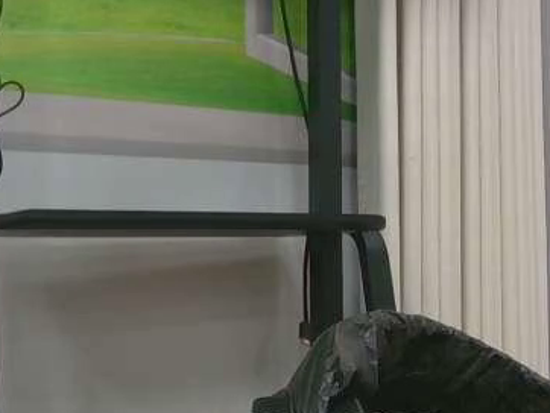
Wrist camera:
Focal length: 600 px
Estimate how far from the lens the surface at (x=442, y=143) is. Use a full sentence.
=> The distance between the camera and the surface at (x=442, y=143) comes out to 104.3 cm.
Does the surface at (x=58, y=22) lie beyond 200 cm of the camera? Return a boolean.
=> false
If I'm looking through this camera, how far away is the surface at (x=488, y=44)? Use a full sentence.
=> From the lens, the surface at (x=488, y=44) is about 110.1 cm away.
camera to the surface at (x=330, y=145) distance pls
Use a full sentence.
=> As far as I can tell, the surface at (x=330, y=145) is 97.8 cm from the camera.
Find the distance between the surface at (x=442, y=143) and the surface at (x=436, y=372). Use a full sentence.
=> Between the surface at (x=442, y=143) and the surface at (x=436, y=372), the distance is 80.7 cm.
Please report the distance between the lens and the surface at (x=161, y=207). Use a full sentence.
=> The image puts the surface at (x=161, y=207) at a depth of 97.3 cm.
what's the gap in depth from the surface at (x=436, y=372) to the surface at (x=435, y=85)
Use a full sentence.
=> The surface at (x=435, y=85) is farther from the camera than the surface at (x=436, y=372) by 75.9 cm.
